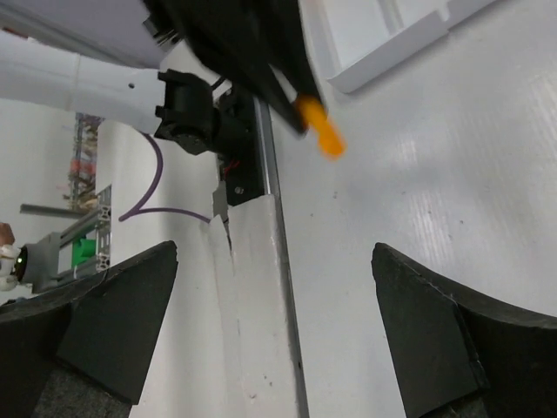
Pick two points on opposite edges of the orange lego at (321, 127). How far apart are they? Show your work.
Physical size ~ 3.8 cm
Edge pixels: (303, 95), (338, 156)
Apparent size = sqrt((338 - 303)**2 + (156 - 95)**2) = 70 px
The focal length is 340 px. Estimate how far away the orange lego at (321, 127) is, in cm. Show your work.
Distance from the camera = focal length * physical size / apparent size = 340 * 3.8 / 70 = 18.5 cm
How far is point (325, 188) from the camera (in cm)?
42.0
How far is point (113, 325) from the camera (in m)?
0.10
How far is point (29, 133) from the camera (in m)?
1.96
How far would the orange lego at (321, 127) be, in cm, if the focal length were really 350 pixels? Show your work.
Distance from the camera = focal length * physical size / apparent size = 350 * 3.8 / 70 = 19.0 cm
